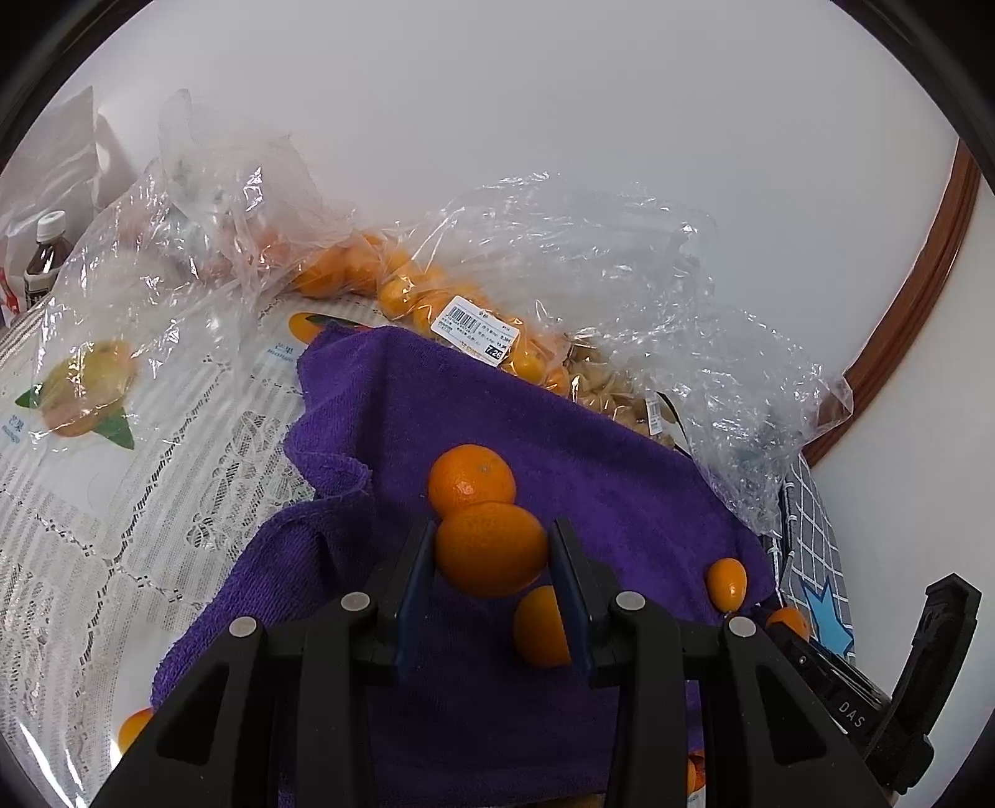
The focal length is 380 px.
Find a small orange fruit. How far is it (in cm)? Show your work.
Position in the image: (492, 548)
Edge pixels: (491, 501), (491, 597)
Span in pixels = 597 - 501 = 96 px
Physical span ~ 3.0 cm
Distance = focal length * physical span / span in pixels = 380 * 3.0 / 96 = 11.9 cm
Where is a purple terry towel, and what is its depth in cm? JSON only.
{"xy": [478, 728], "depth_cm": 11.1}
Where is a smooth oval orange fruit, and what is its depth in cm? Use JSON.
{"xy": [727, 576], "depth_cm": 22.2}
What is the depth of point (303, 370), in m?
0.186
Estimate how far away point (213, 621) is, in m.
0.076
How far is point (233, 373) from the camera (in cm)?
16.7
